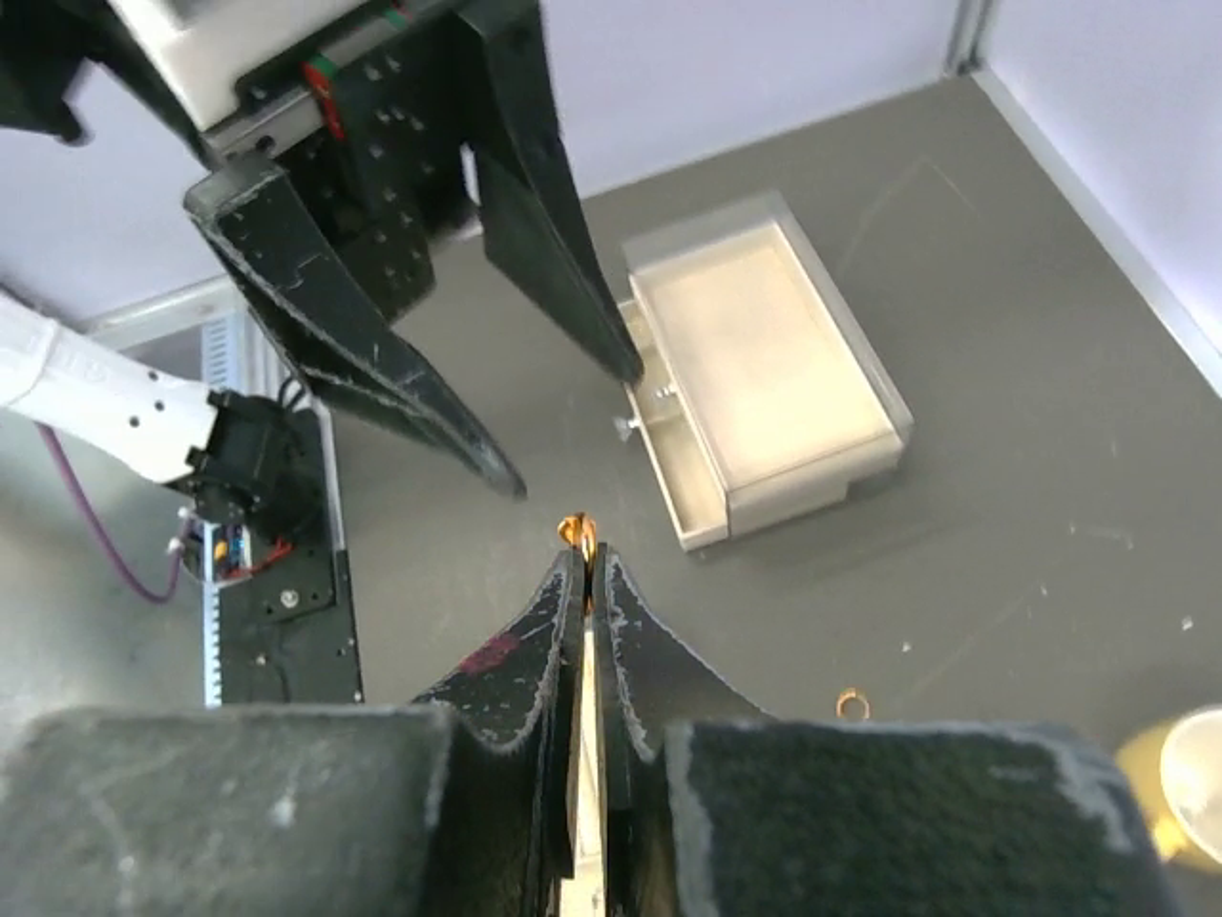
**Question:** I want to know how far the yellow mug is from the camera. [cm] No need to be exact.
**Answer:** 39 cm

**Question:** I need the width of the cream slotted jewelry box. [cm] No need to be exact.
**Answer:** 19 cm

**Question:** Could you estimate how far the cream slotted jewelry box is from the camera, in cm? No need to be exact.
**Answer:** 58 cm

